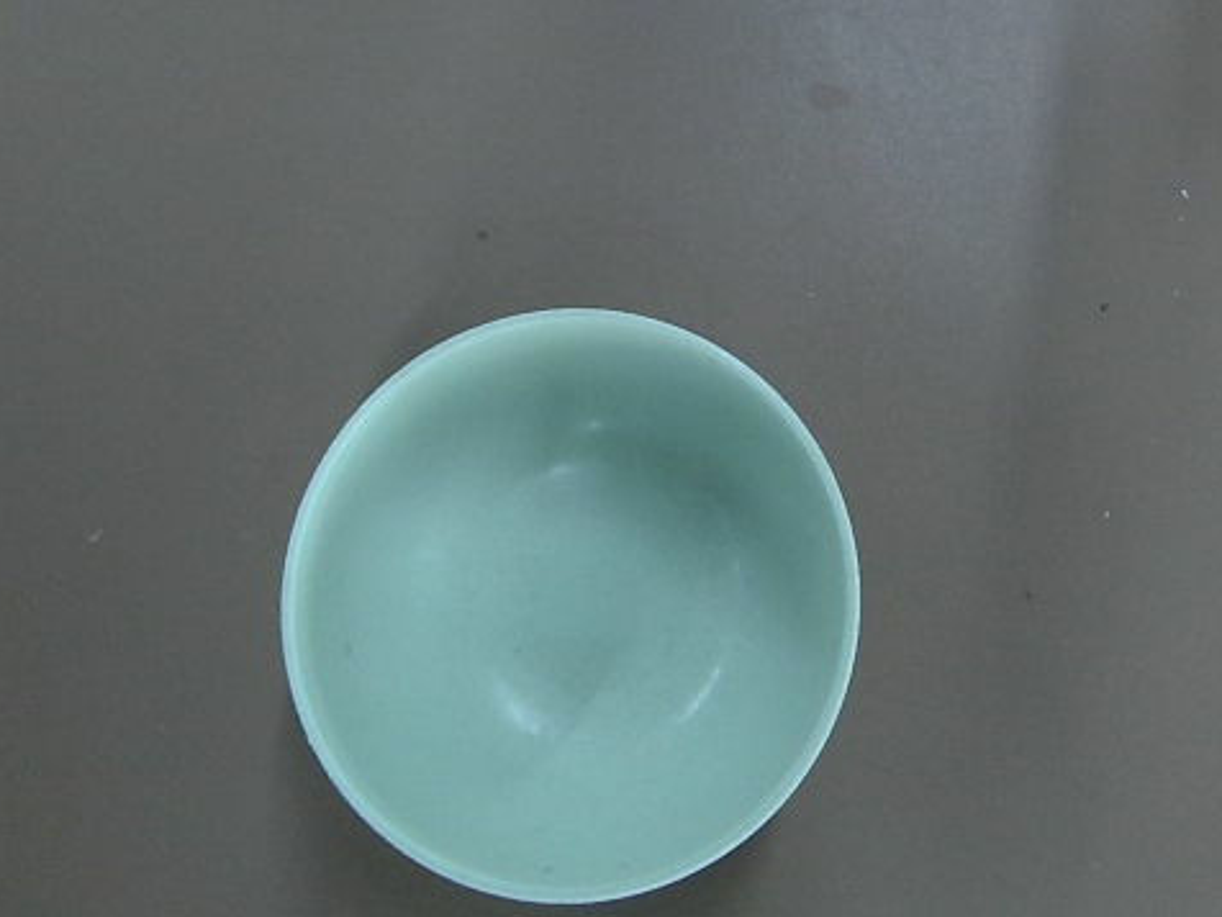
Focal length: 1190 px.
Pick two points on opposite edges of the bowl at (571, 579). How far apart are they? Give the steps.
True size ≈ 13.5 cm
Opposite edges: (283, 604), (858, 604)
Apparent size = 858 - 283 = 575 px
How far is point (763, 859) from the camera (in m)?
0.316
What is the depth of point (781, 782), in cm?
27.0
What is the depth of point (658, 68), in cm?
36.4
